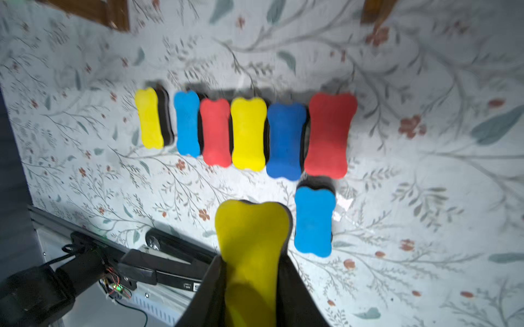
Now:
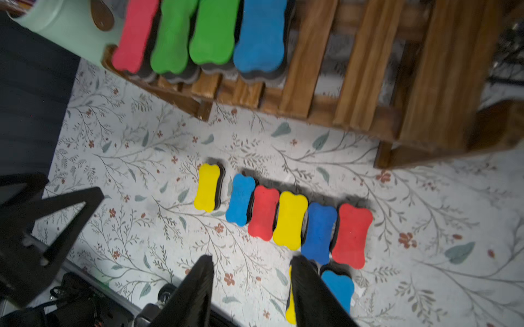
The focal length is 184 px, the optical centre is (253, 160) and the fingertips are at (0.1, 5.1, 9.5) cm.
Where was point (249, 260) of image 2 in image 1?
[218, 192]
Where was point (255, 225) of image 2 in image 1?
[210, 152]
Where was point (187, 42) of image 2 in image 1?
out of view
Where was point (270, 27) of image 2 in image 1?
out of view
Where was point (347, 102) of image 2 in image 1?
out of view
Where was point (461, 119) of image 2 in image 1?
out of view
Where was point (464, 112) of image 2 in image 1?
out of view
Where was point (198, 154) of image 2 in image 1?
[134, 81]
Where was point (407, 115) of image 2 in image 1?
out of view
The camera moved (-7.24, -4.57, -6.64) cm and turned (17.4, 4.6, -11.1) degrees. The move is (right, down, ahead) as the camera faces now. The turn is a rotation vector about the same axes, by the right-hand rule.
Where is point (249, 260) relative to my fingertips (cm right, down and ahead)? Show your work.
Match in image 1: (218, 192)
Lens distortion: small
Corrected for the turn = (218, 192) rotated by (-17.4, -4.6, 11.1) degrees = (186, 246)
Disparity in x = 186 - 249 = -63 px
Pixels from centre = 186 - 253 = -67 px
Depth = (focal length · move right - pixels from centre · move ahead) / disparity = (184 · (-7.24) - (-67) · (-6.64)) / (-63) = (-1332.16 - 444.88) / (-63) = -1777.04 / (-63) = 28.2 cm
Right of the camera ≈ -0.6 cm
Down from the camera ≈ 14.3 cm
Offset = (right, down, depth) - fingertips = (-0.6, 14.3, 28.2) - (0.1, 5.1, 9.5) = (-0.7, 9.2, 18.7) cm
Between the fingers? no
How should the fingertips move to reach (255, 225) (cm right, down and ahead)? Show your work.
Match in image 1: (210, 152)
Lens distortion: small
Corrected for the turn = (210, 152) rotated by (-17.4, -4.6, 11.1) degrees = (190, 199)
Disparity in x = 190 - 255 = -65 px
Pixels from centre = 190 - 253 = -63 px
Depth = (focal length · move right - pixels from centre · move ahead) / disparity = (184 · (-7.24) - (-63) · (-6.64)) / (-65) = (-1332.16 - 418.32) / (-65) = -1750.48 / (-65) = 26.9 cm
Right of the camera ≈ 0.3 cm
Down from the camera ≈ 9.0 cm
Offset = (right, down, depth) - fingertips = (0.3, 9.0, 26.9) - (0.1, 5.1, 9.5) = (0.2, 3.9, 17.4) cm
Between the fingers? no
